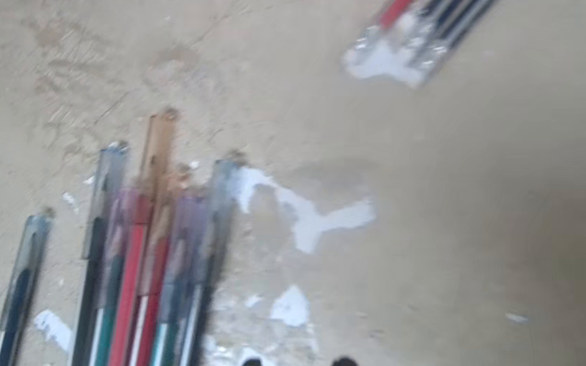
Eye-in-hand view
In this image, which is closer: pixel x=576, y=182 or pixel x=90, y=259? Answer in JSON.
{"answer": "pixel x=576, y=182"}
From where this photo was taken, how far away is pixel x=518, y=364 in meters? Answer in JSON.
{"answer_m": 0.164}
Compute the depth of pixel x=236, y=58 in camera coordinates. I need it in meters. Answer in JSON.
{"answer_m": 0.217}
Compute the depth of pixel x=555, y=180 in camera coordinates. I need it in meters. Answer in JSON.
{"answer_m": 0.167}
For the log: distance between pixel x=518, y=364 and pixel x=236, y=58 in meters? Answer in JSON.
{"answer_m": 0.155}
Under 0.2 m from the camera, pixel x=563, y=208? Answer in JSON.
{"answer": true}
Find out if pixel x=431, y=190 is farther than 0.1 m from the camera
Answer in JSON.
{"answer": true}
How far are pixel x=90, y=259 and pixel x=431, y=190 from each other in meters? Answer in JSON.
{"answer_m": 0.145}
